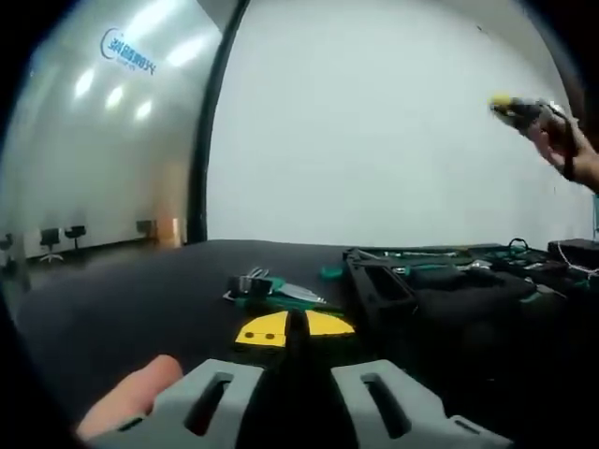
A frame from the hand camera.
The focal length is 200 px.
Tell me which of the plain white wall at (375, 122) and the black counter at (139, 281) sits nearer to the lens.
The black counter, I think.

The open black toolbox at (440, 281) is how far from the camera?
Estimated at 7.2 inches.

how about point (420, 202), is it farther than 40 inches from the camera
no

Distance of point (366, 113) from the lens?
Around 23.0 inches.

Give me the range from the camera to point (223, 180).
Point (223, 180) sits about 25.9 inches away.

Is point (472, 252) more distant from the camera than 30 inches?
no

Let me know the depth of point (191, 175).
It's 24.7 inches away.

